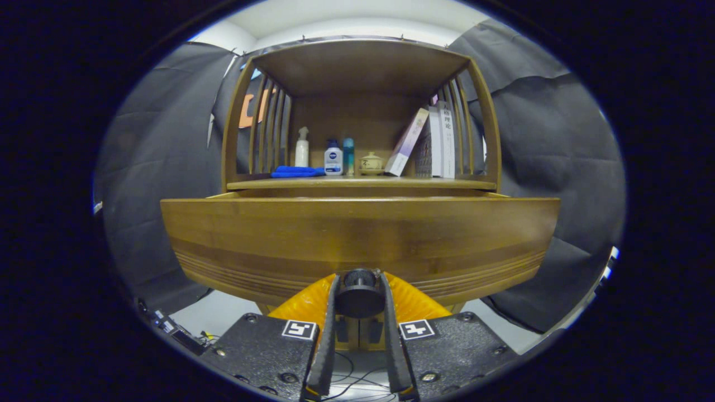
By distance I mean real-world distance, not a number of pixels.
(1) Say how far point 496,214 is from point 357,159.
Solution: 535 millimetres
(2) What's the distance between point 336,81 and point 390,239?
Solution: 598 millimetres
(3) what is distance of point 501,274 to the camera
Solution: 150 millimetres
(4) Compared with point 390,239, is point 357,159 farther from the camera?
Solution: yep
(5) What is the Euclidean distance between point 501,274 and point 355,248?
Solution: 185 millimetres
(6) At what distance from the camera does point 336,81 appear?
Solution: 452 millimetres
